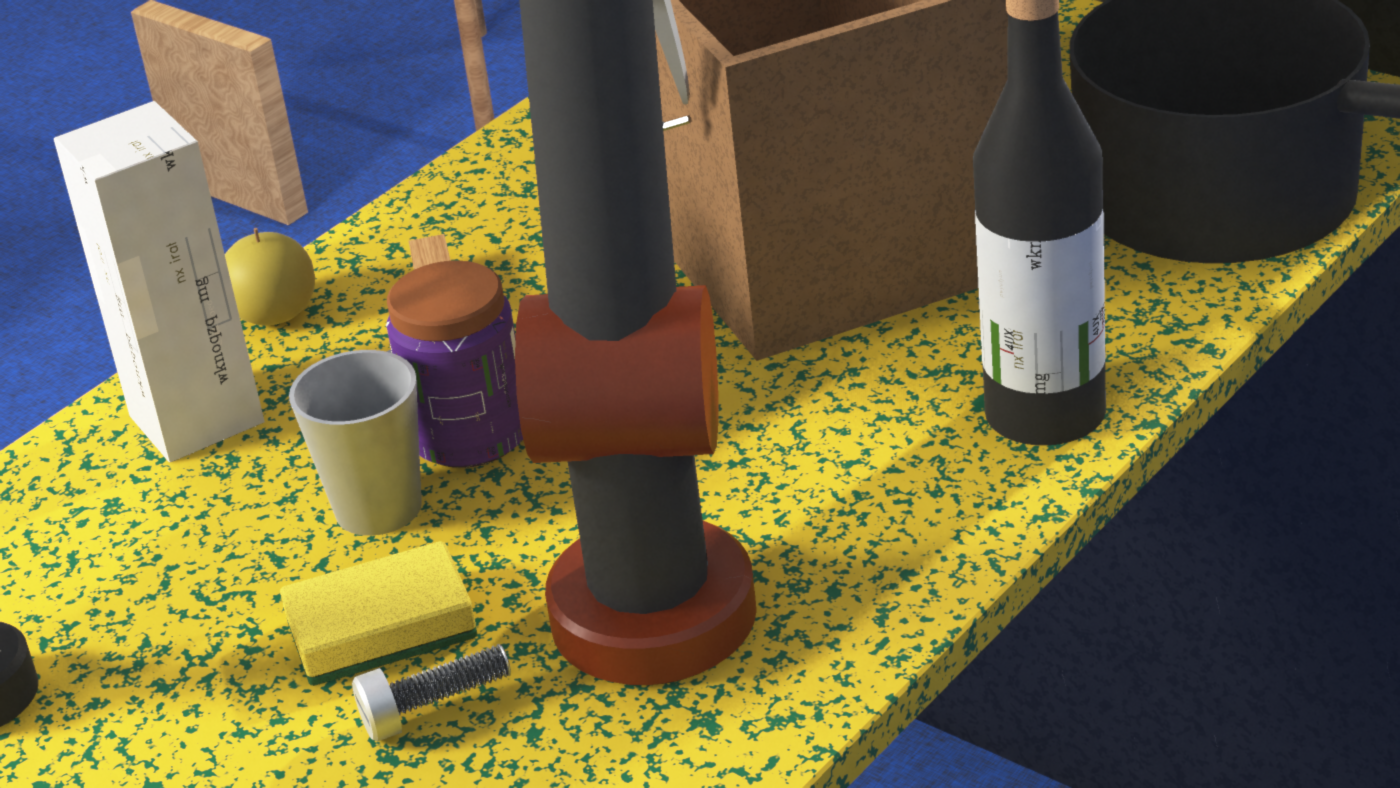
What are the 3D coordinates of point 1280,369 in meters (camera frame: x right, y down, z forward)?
(0.476, -0.020, 2.220)

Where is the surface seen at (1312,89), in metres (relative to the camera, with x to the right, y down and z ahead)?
(0.434, -0.216, 1.919)

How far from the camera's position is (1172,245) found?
1826mm

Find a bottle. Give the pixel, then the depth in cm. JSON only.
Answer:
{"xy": [1040, 245], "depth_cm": 159.3}

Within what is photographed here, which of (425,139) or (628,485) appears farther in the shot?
(425,139)

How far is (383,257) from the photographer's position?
6.349ft

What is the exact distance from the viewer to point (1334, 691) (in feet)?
7.79

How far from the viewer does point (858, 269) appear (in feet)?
5.84

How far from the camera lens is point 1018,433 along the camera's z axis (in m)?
1.68

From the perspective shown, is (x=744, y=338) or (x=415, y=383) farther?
(x=744, y=338)

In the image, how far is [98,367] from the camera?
3460 mm

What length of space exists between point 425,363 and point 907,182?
1.109ft

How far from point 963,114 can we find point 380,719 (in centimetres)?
56.0

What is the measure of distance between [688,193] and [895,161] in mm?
150

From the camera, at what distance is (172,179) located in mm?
1661

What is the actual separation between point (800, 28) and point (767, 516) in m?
0.51

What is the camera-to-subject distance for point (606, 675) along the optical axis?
1532 mm

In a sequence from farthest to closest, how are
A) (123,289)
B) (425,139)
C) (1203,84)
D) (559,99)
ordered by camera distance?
1. (425,139)
2. (1203,84)
3. (123,289)
4. (559,99)

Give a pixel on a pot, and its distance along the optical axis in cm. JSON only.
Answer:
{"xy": [1233, 159], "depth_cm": 177.3}
